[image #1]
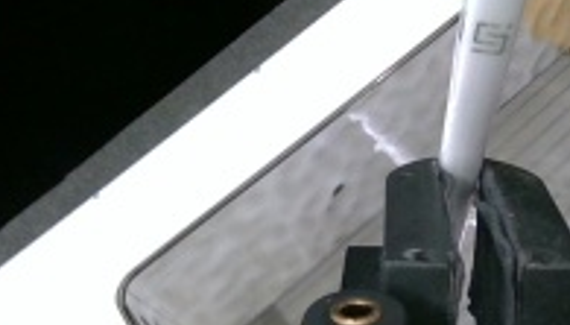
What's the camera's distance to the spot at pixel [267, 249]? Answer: 28.9 cm
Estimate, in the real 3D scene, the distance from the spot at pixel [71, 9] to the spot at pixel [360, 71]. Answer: 84.3 cm
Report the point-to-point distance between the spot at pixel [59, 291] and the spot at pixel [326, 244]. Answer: 15.8 cm
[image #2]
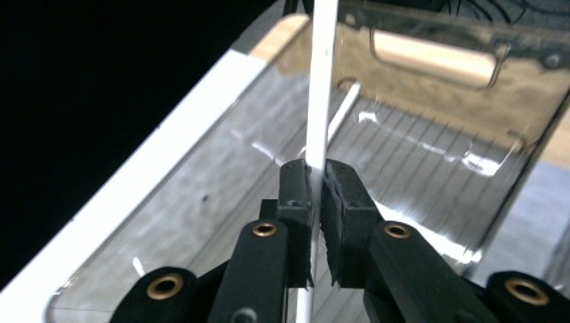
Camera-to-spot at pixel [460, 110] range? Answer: 20.5 cm
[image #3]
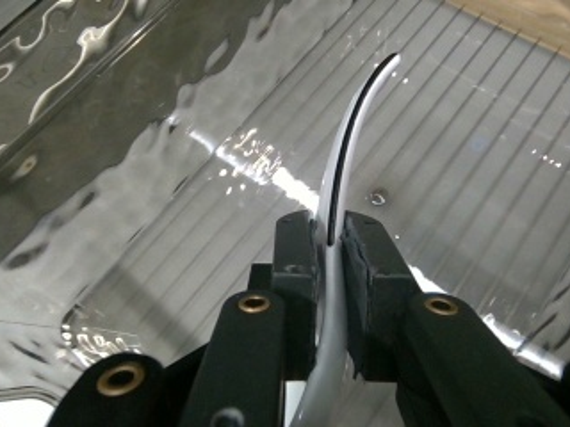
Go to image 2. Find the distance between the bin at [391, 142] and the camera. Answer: 21.9 cm
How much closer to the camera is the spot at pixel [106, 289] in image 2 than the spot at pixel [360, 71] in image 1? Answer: 20.6 cm
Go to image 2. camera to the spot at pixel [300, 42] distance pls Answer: 20.9 cm
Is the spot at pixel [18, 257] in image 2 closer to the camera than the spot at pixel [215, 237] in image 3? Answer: No
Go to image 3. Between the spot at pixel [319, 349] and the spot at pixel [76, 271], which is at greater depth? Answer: The spot at pixel [76, 271]
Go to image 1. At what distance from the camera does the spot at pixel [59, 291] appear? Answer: 37.2 cm
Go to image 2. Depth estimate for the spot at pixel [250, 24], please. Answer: 130.9 cm
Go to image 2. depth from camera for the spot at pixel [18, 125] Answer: 79.5 cm
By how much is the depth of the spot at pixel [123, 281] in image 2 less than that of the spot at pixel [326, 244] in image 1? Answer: 12.3 cm
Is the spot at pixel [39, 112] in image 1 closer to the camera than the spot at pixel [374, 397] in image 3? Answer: No
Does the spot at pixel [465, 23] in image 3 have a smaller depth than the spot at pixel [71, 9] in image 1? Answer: Yes
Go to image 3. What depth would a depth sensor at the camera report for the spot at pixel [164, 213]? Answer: 17.6 cm
